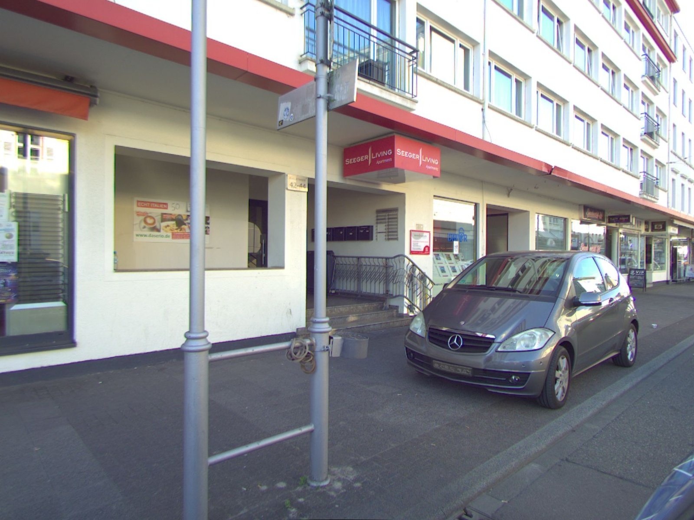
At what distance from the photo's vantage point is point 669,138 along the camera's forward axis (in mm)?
25123

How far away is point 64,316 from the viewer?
5007 mm

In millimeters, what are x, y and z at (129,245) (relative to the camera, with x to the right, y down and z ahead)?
(-3682, -228, 7247)

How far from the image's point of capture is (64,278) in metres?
5.04

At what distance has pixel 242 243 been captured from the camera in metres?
8.54

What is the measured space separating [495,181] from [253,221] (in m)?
6.56

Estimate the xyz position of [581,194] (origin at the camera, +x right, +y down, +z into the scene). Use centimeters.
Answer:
(763, -206, 1411)

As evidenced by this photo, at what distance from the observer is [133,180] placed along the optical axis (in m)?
7.28

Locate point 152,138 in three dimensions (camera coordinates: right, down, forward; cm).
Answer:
(-251, -151, 552)

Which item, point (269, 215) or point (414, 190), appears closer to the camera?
point (269, 215)

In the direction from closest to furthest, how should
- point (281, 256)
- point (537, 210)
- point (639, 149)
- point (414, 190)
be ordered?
point (281, 256), point (414, 190), point (537, 210), point (639, 149)

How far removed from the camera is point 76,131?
4939 mm

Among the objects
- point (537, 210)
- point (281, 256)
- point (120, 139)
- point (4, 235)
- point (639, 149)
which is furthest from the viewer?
point (639, 149)

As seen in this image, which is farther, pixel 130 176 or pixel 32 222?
pixel 130 176

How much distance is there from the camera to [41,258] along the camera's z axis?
491 cm

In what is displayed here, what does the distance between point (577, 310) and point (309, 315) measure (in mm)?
4529

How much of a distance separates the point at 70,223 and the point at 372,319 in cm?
539

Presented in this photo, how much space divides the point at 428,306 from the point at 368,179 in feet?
11.9

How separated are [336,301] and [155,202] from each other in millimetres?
3980

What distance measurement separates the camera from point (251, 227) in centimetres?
890

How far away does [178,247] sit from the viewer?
7798 millimetres

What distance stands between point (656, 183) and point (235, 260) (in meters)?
22.6
